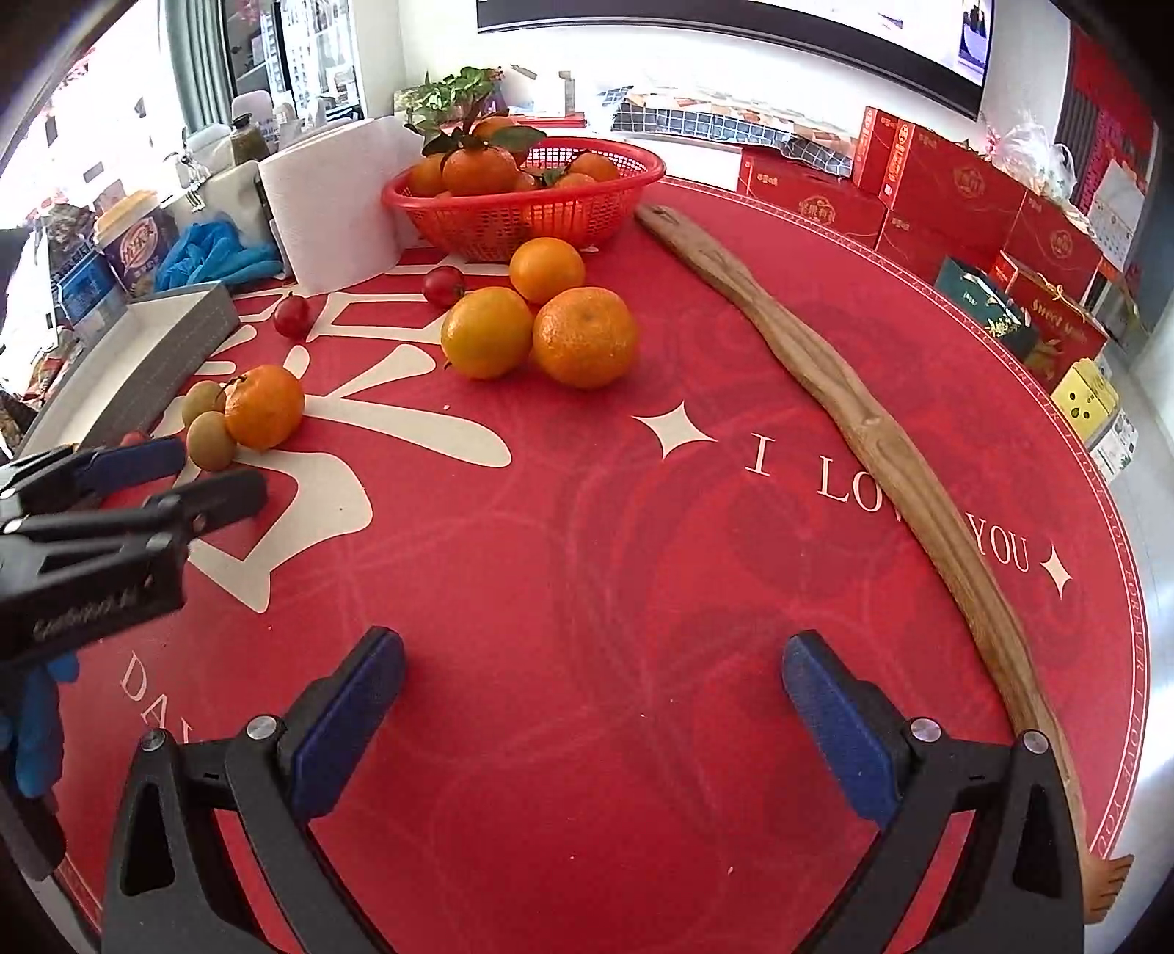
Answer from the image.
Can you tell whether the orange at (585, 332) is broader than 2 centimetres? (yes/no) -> Yes
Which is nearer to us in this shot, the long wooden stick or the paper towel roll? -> long wooden stick
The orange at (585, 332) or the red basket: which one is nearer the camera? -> orange
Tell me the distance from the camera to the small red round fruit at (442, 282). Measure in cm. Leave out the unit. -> 19.2
